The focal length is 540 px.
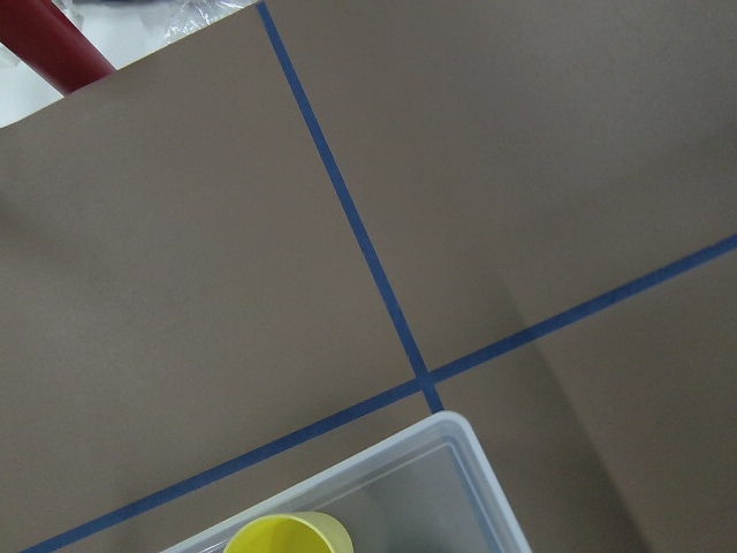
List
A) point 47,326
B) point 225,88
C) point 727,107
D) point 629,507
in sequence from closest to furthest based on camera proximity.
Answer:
point 629,507, point 727,107, point 47,326, point 225,88

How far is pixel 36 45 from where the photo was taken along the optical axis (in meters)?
0.522

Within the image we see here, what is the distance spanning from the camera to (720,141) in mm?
416

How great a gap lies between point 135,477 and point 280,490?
0.120 m

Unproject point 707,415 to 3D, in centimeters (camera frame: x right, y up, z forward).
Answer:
(23.2, -9.3, 36.5)

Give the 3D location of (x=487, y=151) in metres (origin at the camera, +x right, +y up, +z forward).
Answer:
(0.099, 0.107, 0.447)

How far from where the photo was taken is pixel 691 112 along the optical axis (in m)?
0.426

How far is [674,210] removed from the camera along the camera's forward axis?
0.408 meters

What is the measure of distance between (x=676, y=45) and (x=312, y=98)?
312 mm

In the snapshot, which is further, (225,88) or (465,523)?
(225,88)

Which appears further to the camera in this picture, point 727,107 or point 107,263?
point 107,263

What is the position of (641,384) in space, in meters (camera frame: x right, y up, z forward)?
(0.193, -0.074, 0.378)

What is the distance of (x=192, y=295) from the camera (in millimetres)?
457

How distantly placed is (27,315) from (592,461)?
0.483m

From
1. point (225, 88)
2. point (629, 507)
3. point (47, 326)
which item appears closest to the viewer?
point (629, 507)

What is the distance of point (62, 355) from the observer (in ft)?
1.516

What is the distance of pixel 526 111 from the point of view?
0.450m

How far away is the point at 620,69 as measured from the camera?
44.6cm

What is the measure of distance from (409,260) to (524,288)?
92 millimetres

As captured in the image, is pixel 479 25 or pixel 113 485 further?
pixel 479 25

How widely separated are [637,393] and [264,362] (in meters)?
0.278

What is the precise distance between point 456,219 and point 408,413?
15.8 centimetres

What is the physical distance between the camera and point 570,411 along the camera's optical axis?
1.250 feet
